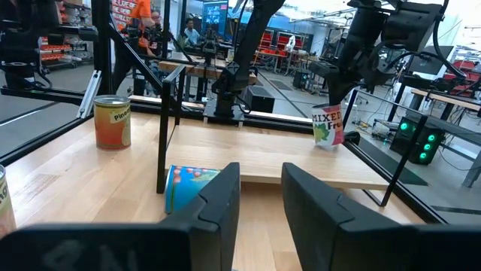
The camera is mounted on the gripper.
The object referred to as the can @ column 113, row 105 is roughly 4.3 inches long.
